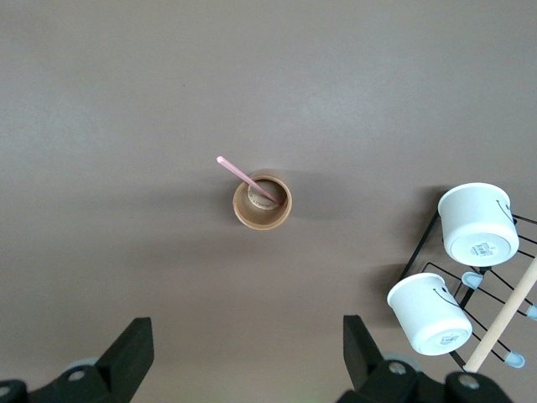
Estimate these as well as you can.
<question>Would the cup be cut away before the middle if you cropped the photo bit by bit from its left side?</question>
<answer>no</answer>
<question>Should a hand pushing the cup toward the gripper rest on its left side, camera's view?</question>
<answer>no</answer>
